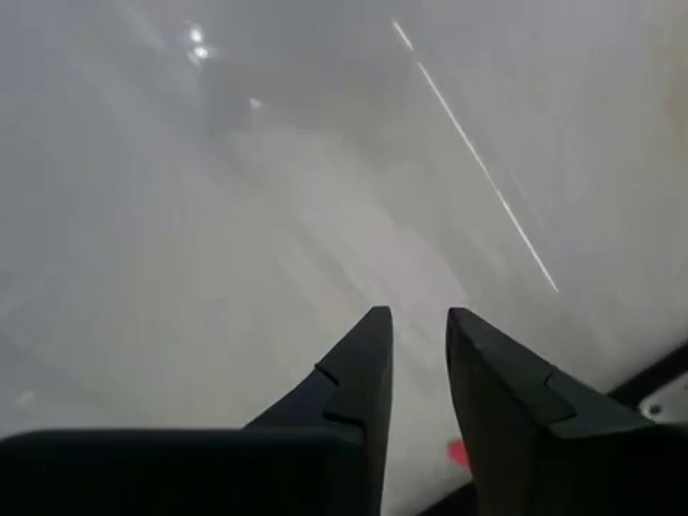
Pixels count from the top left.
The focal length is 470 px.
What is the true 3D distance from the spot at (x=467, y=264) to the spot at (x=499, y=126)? 3.1 in.
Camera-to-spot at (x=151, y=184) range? 9.0 in.
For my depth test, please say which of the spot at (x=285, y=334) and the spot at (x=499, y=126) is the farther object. The spot at (x=285, y=334).
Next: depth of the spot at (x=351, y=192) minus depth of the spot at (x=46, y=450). 8.0 in.
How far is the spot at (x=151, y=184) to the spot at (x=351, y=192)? 3.8 in.
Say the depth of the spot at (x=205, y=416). 11.7 in.
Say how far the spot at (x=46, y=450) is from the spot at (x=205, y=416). 11.0 in.
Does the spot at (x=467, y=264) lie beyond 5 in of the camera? Yes.
